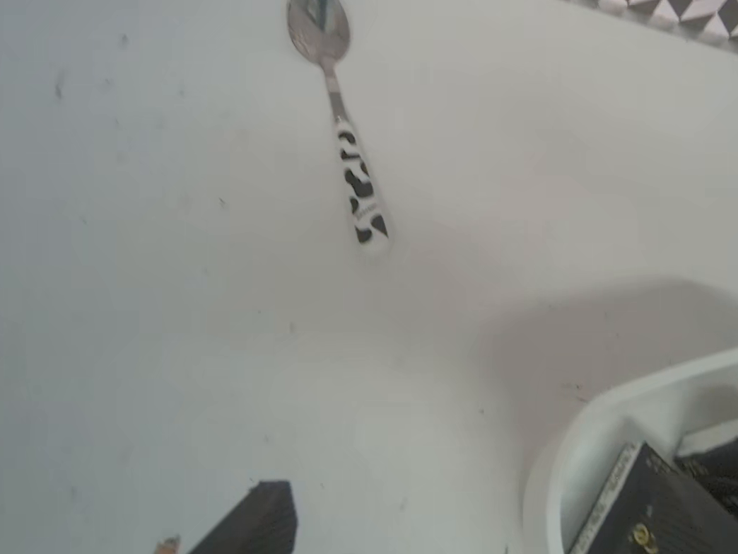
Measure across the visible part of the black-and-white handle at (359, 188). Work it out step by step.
True size: about 8.6 cm
Opposite edges: (341, 118), (377, 253)
Apparent size = sqrt((377 - 341)^2 + (253 - 118)^2) = 140 px
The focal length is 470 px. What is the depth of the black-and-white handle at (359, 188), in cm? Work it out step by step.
Distance from the camera = focal length * true size / apparent size = 470 * 8.6 / 140 = 28.9 cm
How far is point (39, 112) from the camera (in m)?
0.263
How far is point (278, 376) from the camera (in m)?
0.232
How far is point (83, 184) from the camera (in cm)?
25.1
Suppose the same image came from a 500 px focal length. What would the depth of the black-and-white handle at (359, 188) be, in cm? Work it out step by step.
Distance from the camera = focal length * true size / apparent size = 500 * 8.6 / 140 = 30.7 cm
